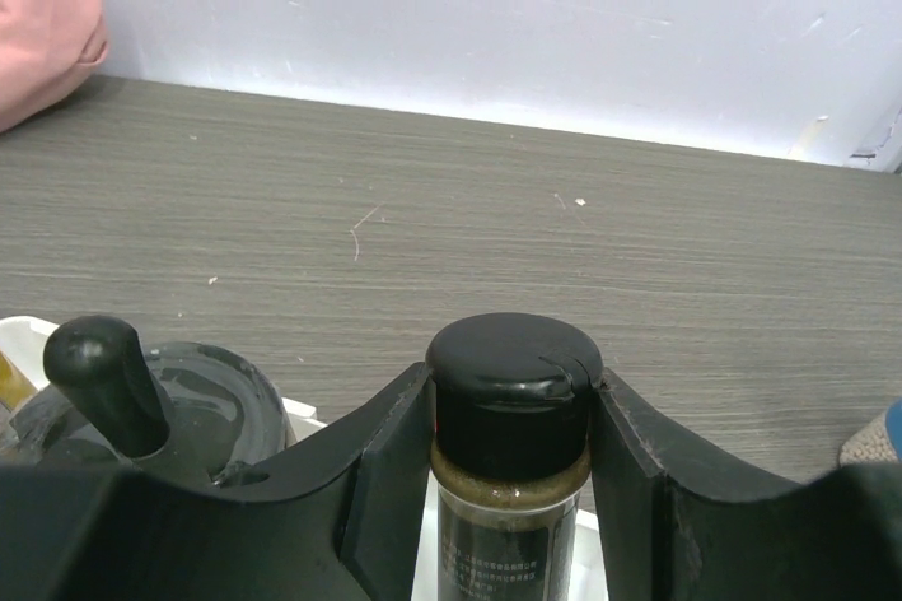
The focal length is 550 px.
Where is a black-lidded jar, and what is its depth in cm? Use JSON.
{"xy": [515, 366], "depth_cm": 12.1}
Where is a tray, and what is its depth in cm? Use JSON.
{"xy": [18, 334], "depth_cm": 22.4}
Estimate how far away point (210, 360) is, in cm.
14.6
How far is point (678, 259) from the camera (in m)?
0.409
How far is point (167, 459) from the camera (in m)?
0.125
